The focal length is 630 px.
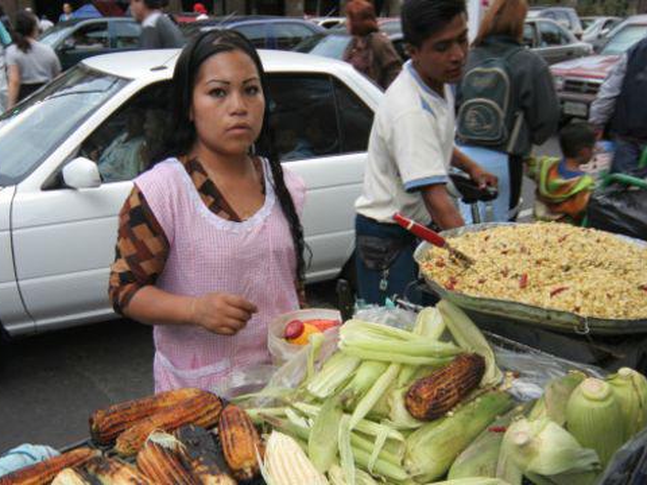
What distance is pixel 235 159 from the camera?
187 cm

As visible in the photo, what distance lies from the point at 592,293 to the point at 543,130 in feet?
7.46

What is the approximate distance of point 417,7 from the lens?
2.49 m

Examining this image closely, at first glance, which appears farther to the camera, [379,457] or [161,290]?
[161,290]

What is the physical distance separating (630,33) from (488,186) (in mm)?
10044

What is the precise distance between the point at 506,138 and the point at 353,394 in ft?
8.98

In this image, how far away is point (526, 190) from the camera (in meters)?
8.11

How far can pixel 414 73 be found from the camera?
8.66ft

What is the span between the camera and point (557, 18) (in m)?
16.6

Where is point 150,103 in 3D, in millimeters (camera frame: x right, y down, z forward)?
(-1064, -857, 3887)

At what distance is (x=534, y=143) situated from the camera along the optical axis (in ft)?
13.2

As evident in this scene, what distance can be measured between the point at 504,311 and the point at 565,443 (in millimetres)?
583

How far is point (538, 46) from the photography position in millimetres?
12577

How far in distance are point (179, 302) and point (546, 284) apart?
1119 millimetres

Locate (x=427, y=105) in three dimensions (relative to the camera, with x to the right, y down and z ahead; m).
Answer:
(0.43, -0.56, 2.59)

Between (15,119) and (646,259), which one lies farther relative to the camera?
(15,119)

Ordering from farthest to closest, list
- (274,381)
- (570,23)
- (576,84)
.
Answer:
1. (570,23)
2. (576,84)
3. (274,381)

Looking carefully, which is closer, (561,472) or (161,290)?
(561,472)

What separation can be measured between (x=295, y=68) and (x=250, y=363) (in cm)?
291

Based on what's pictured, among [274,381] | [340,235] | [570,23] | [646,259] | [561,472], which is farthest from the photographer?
[570,23]

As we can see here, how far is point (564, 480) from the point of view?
1.27 m

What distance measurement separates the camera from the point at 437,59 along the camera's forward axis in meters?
2.56

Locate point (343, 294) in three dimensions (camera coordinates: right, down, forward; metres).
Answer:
(0.06, 0.16, 2.01)
